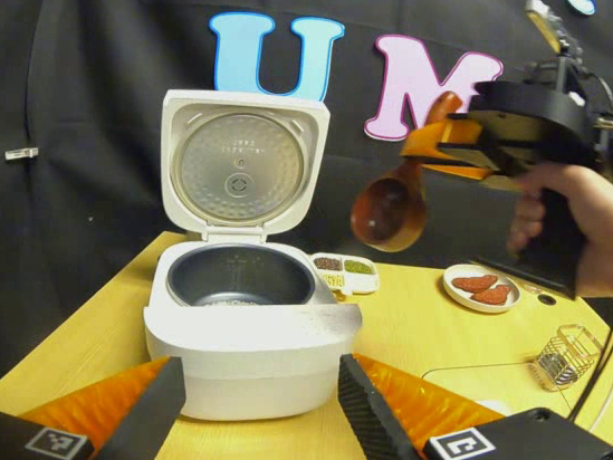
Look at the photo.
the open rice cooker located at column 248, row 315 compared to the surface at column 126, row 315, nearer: The open rice cooker located at column 248, row 315.
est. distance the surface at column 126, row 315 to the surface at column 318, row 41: 811 millimeters.
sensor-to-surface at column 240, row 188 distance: 546 millimeters.
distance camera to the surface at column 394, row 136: 870 millimeters.
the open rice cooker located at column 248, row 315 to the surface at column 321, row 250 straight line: 633 millimeters.
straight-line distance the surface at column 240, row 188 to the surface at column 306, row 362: 324 millimeters.
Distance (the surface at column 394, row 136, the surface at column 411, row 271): 394 millimeters.
